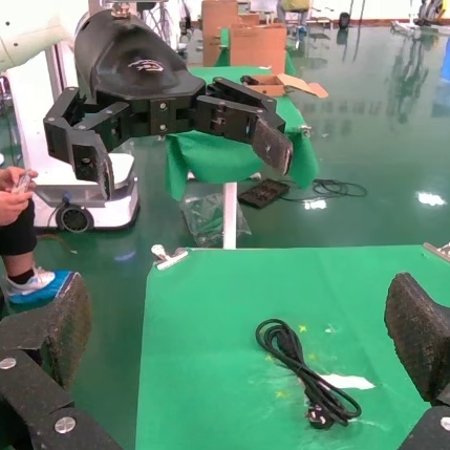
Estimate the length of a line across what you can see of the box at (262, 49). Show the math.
True span ≈ 28.0 cm
Opposite edges: (231, 49), (285, 49)
Span in pixels = 285 - 231 = 54 px
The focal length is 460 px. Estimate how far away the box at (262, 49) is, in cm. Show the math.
Depth = focal length * true span / span in pixels = 460 * 28.0 / 54 = 238.5 cm
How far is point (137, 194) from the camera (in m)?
2.309
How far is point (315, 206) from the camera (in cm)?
198.8
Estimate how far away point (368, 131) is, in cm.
268.8
